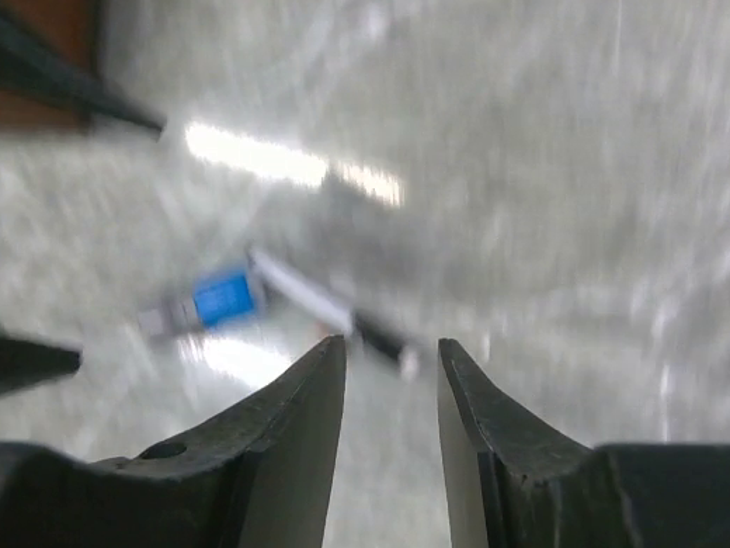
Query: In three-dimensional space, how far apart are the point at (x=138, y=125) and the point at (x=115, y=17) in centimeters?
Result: Approximately 22.2 cm.
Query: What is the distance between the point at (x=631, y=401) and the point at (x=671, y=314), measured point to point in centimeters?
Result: Roughly 4.9 cm in a straight line.
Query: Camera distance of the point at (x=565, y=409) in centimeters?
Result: Depth: 27.9 cm.
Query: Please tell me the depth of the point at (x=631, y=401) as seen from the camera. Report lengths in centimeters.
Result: Roughly 27.0 cm.
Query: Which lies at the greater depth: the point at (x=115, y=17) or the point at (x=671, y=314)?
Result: My answer is the point at (x=115, y=17).
